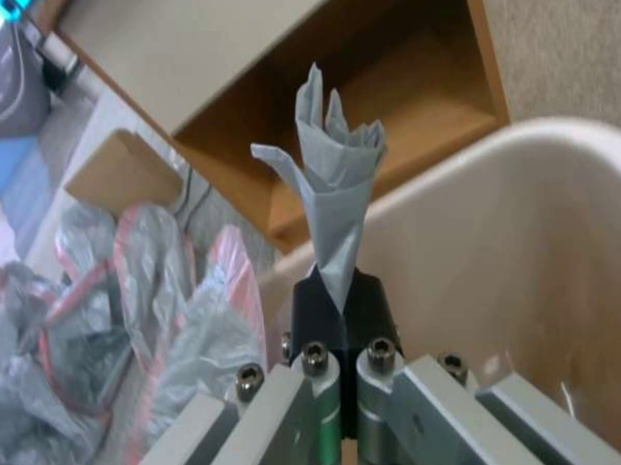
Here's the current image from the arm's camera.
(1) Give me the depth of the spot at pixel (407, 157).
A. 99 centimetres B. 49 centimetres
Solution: B. 49 centimetres
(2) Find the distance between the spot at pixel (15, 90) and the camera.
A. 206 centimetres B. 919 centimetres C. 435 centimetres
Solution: C. 435 centimetres
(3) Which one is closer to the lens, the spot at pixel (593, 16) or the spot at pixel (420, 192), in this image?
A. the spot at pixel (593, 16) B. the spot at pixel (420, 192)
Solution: B. the spot at pixel (420, 192)
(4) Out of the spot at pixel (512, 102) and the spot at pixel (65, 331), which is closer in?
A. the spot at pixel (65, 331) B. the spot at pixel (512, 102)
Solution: B. the spot at pixel (512, 102)
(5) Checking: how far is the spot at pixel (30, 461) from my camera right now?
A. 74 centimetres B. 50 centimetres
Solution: A. 74 centimetres
